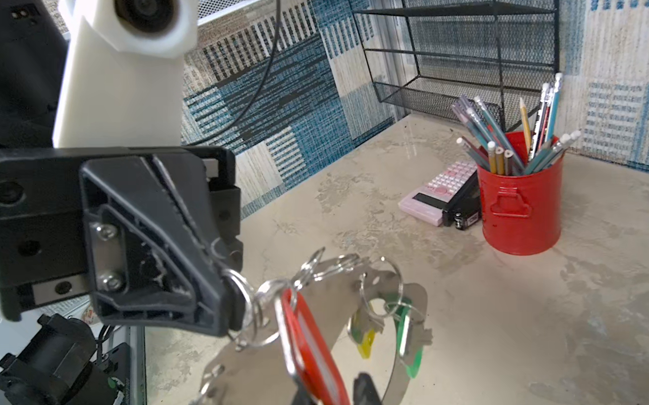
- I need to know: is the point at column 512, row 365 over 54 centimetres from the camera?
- Nope.
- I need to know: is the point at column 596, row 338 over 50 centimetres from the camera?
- Nope.
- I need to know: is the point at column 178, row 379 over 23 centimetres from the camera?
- Yep.
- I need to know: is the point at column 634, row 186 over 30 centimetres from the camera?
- Yep.
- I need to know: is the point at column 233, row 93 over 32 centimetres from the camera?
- Yep.
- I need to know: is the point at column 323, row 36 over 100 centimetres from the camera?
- Nope.
